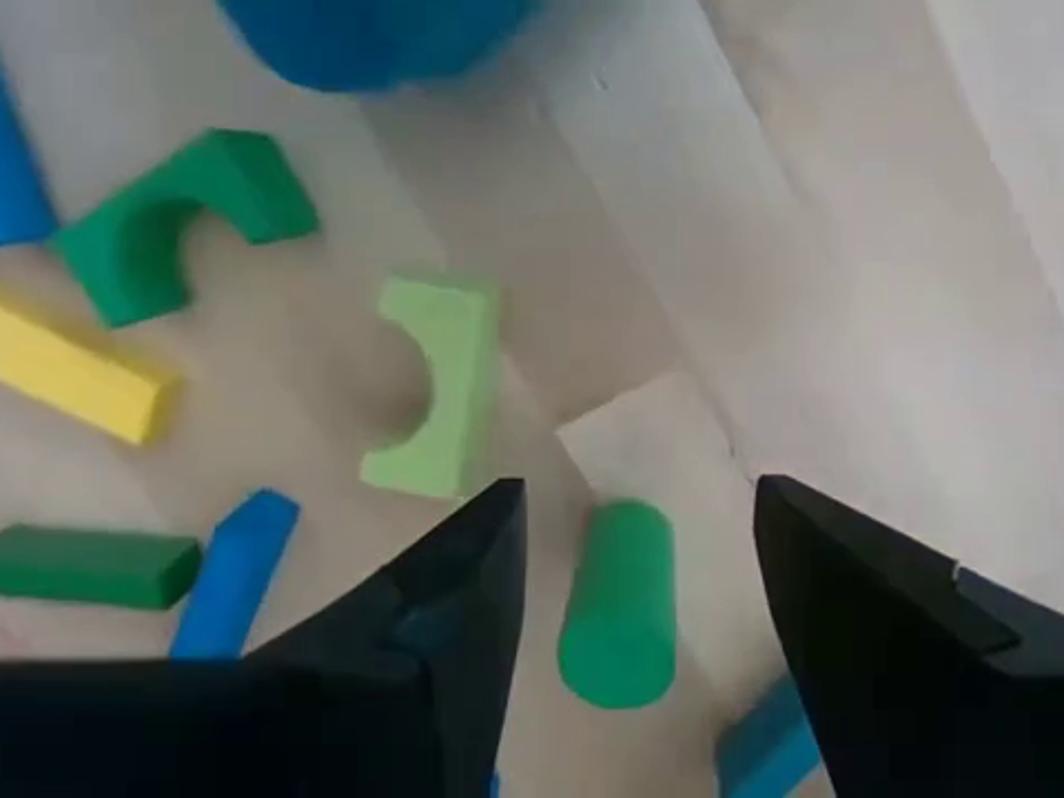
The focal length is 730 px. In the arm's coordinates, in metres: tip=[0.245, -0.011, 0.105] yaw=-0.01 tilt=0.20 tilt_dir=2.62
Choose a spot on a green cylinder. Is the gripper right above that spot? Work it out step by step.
Green cylinder: pixel (617, 604)
Going straight down, the gripper lands at: (671, 367)
Error right in the image ≈ -0.009 m
Error up in the image ≈ -0.050 m
Image right, in the arm's axes = (cos(yaw), sin(yaw)) = (cos(-0.01), sin(-0.01)) = (1.000, -0.010)
Image up, in the arm's axes = (-sin(yaw), cos(yaw)) = (0.010, 1.000)
Move = error right * image right + error up * image up = -0.009 * (1.000, -0.010) + (-0.050) * (0.010, 1.000) = (-0.009, -0.050) m
New position = tip + move = (0.245, -0.011) + (-0.009, -0.050) = (0.236, -0.061) m
Distance to move = sqrt((-0.009)^2 + (-0.050)^2) = 0.051 m
Lined up (within 0.02 m)? 0.051 >= 0.02, so no
